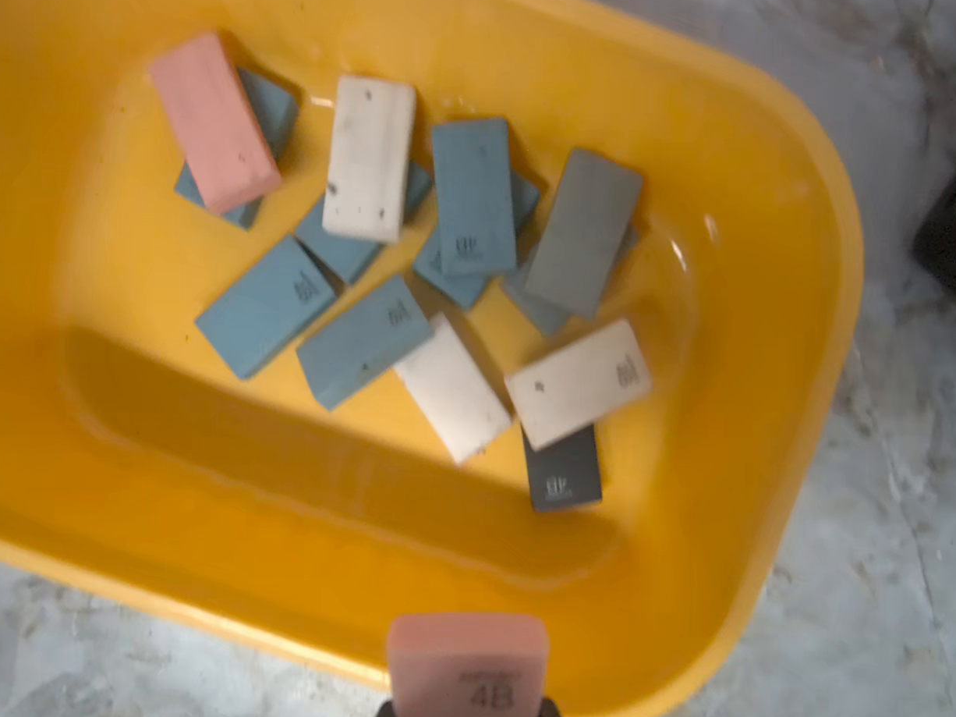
Q1. To set a cup down right next to the pink eraser near <195, 78>, which side of the image should it go on, left or right?
A1. left

Q2. Is the pink eraser near <195, 78> lost if only the left half of the frame is kept?
A2. no

